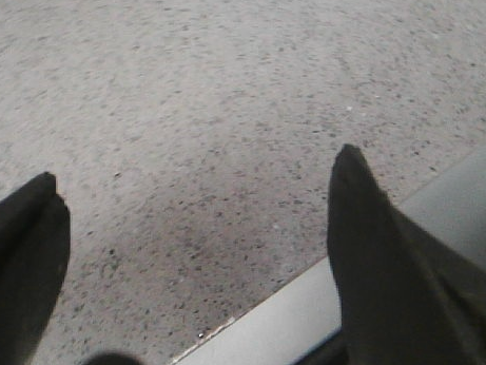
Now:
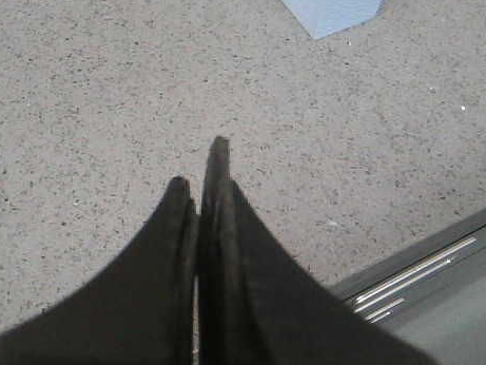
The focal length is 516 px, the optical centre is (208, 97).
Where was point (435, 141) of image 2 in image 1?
[406, 84]
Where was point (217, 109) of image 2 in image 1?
[153, 83]
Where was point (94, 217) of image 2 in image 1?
hidden
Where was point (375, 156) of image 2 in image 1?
[339, 114]
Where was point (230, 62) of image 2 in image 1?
[161, 19]
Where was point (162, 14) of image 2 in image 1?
out of view
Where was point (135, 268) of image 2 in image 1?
on the gripper
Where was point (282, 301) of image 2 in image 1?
on the gripper
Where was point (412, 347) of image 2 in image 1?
on the gripper
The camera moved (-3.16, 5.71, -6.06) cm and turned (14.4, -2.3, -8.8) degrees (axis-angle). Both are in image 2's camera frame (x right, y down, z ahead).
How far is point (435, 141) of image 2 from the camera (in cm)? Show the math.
Same point in image 1: (406, 84)
Lens distortion: small
With the camera's turn undone = (406, 84) rotated by (-14.4, 2.3, 8.8) degrees = (427, 250)
Disparity in y = 250 - 141 = 109 px
Pixels from centre = 250 - 97 = 153 px
Depth = (focal length · move down - pixels from centre · move ahead) / disparity = (516 · 5.71 - 153 · (-6.06)) / 109 = (2946.36 - (-927.18)) / 109 = 3873.54 / 109 = 35.5 cm
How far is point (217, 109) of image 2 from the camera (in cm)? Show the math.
Same point in image 1: (153, 83)
Lens distortion: small
With the camera's turn undone = (153, 83) rotated by (-14.4, 2.3, 8.8) degrees = (166, 207)
Disparity in y = 207 - 109 = 98 px
Pixels from centre = 207 - 97 = 110 px
Depth = (focal length · move down - pixels from centre · move ahead) / disparity = (516 · 5.71 - 110 · (-6.06)) / 98 = (2946.36 - (-666.6)) / 98 = 3612.96 / 98 = 36.9 cm
